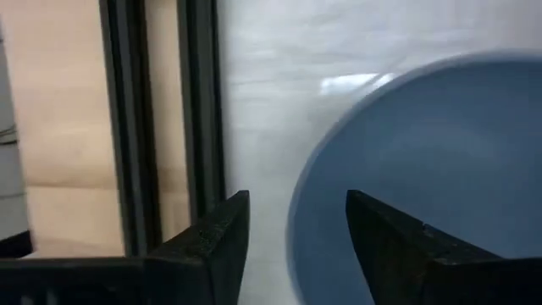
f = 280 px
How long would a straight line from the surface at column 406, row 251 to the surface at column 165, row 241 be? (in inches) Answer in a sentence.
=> From the surface at column 406, row 251 to the surface at column 165, row 241 it is 8.7 inches.
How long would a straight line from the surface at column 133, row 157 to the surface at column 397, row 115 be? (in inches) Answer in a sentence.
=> From the surface at column 133, row 157 to the surface at column 397, row 115 it is 8.2 inches.
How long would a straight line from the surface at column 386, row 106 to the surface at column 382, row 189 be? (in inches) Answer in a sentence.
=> From the surface at column 386, row 106 to the surface at column 382, row 189 it is 2.2 inches.
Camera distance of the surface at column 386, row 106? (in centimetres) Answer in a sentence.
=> Seen from the camera, the surface at column 386, row 106 lies at a depth of 18.3 centimetres.
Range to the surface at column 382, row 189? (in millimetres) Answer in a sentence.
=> The camera sees the surface at column 382, row 189 at a depth of 189 millimetres.
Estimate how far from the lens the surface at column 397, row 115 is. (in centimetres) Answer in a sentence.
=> The surface at column 397, row 115 appears at a camera distance of 18.1 centimetres.
